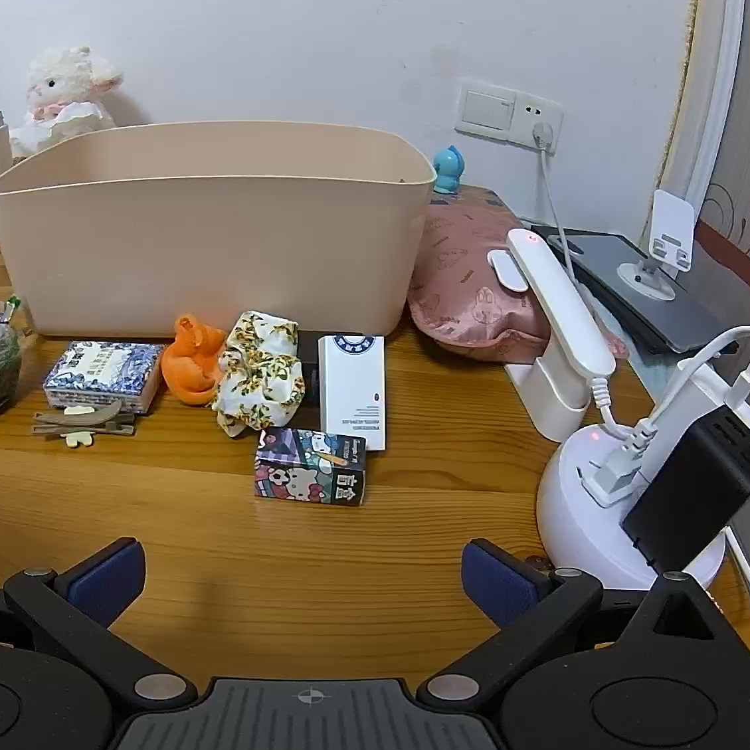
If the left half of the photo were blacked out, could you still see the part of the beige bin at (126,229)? no
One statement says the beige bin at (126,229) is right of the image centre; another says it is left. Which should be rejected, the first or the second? the first
